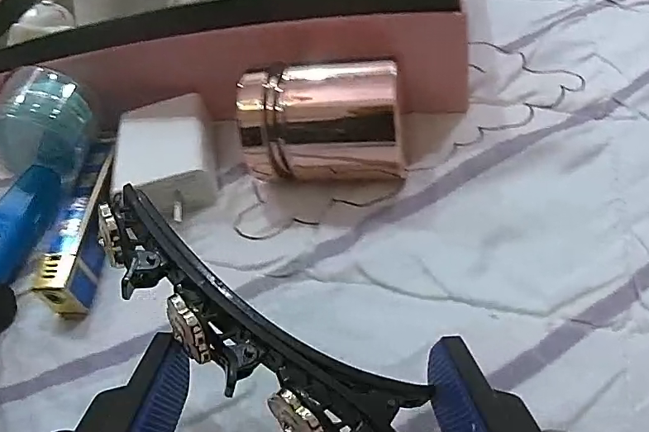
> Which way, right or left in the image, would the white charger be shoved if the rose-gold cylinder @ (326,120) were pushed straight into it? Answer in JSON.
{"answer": "left"}
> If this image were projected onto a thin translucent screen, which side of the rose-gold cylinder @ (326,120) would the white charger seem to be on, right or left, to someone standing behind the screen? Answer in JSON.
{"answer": "right"}
